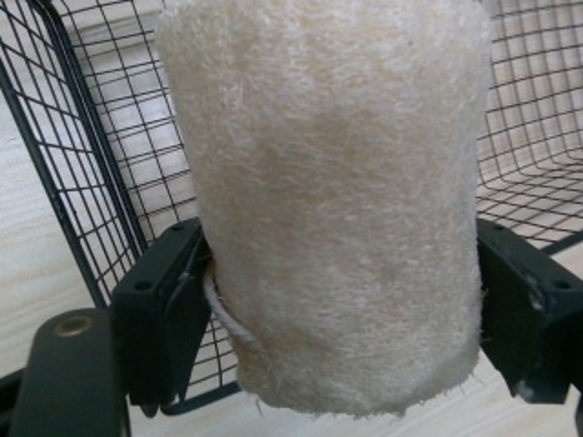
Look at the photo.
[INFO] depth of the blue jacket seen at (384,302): No blue jacket in view.
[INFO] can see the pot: No.
